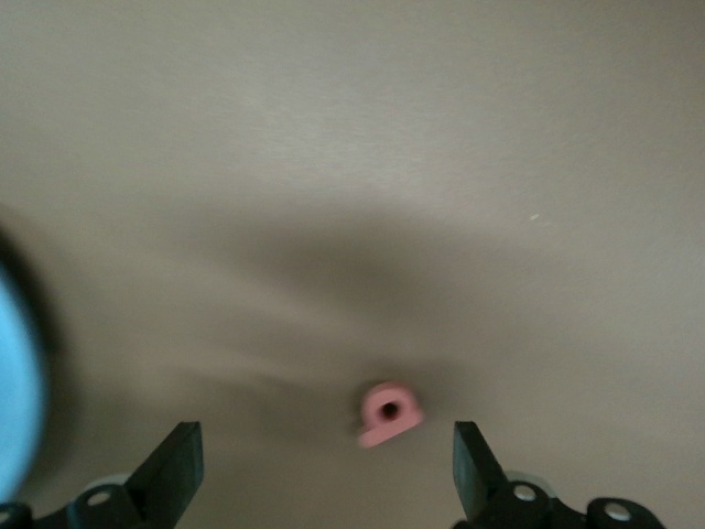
required lateral move for the pink letter at [388, 411]:
Right.
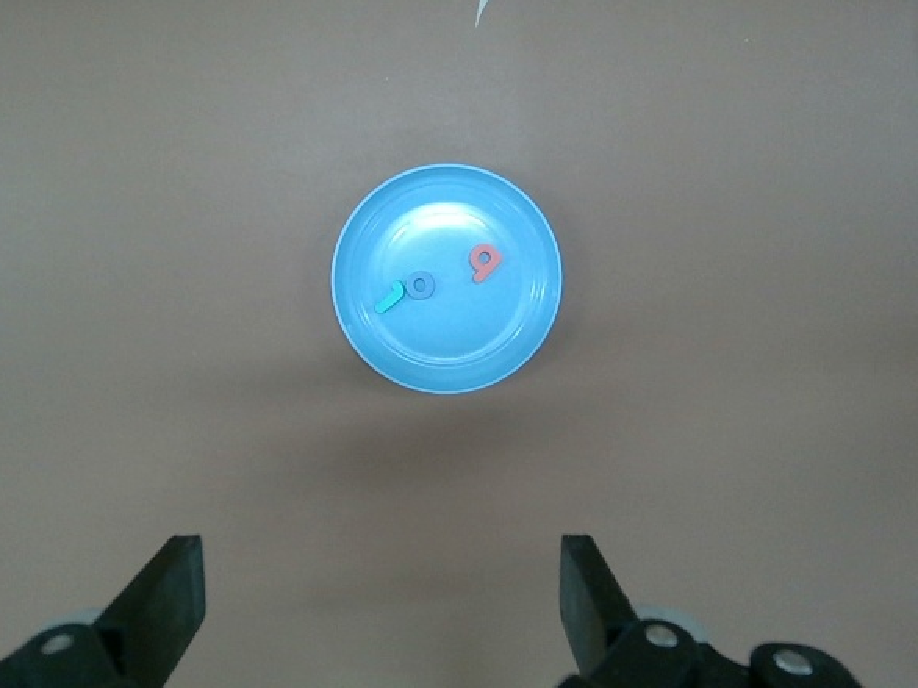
required lateral move for the blue plate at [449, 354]:
Right.
